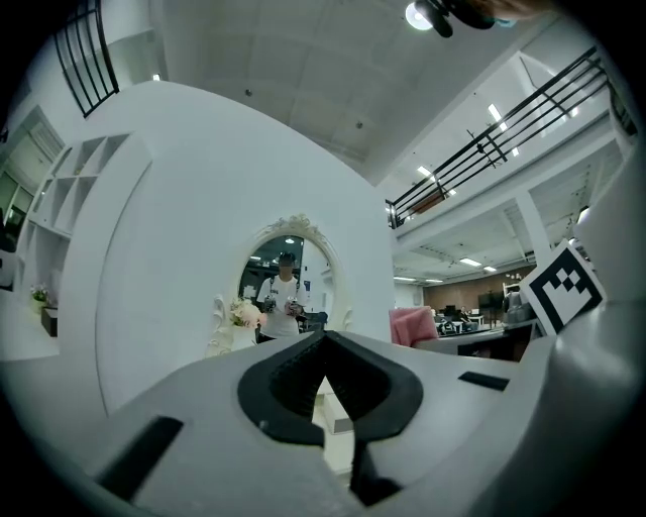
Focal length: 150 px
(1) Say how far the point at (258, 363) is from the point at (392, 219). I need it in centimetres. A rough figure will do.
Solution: around 427 cm
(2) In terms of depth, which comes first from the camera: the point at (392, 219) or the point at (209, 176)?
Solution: the point at (209, 176)
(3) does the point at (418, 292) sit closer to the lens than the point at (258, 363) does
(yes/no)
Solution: no
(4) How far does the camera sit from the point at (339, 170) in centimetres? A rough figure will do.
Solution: around 114 cm
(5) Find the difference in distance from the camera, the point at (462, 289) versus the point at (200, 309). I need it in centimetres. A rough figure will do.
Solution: around 385 cm
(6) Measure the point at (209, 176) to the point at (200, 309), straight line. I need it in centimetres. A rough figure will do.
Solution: around 74 cm
